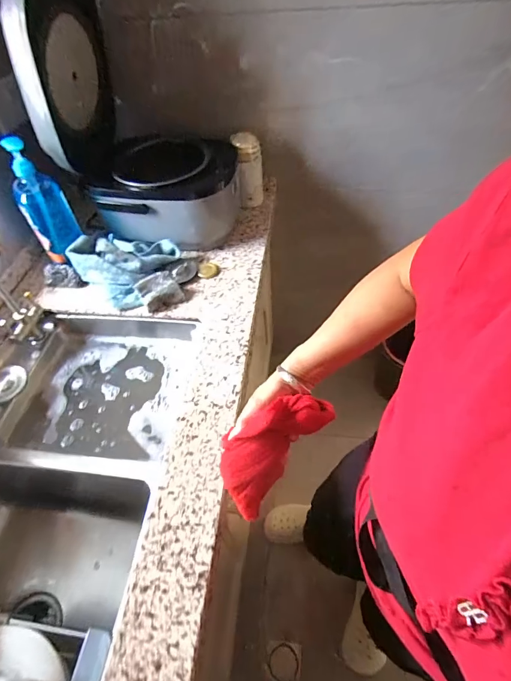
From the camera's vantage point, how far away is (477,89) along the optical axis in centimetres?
91.3

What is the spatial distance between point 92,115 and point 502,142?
3.573ft

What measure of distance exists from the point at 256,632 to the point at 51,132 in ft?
4.572

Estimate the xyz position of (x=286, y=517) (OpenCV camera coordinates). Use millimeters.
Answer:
(106, 592, 1228)

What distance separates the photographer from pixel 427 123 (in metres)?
0.996

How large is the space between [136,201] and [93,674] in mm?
810

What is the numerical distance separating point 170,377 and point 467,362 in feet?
2.101

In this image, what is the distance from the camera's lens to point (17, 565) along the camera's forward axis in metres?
0.874

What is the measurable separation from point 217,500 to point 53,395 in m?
0.453

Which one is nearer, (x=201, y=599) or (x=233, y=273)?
(x=201, y=599)

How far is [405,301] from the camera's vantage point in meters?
0.427

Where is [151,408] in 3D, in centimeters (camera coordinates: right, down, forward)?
(-21.1, 13.8, 74.1)

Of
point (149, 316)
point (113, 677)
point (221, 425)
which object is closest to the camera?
point (113, 677)

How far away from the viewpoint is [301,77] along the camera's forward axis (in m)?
1.060

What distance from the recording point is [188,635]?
44.5 centimetres

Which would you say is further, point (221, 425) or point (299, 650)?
point (299, 650)

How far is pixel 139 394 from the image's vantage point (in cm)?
76.4

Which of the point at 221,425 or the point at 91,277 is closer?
the point at 221,425

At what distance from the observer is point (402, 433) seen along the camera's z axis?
30.1 centimetres

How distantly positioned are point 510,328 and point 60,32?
91.4cm

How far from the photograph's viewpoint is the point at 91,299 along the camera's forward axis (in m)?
0.836

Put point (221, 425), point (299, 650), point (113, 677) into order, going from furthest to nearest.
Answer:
point (299, 650)
point (221, 425)
point (113, 677)

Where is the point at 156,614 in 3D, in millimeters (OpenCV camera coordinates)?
(-125, 346, 462)
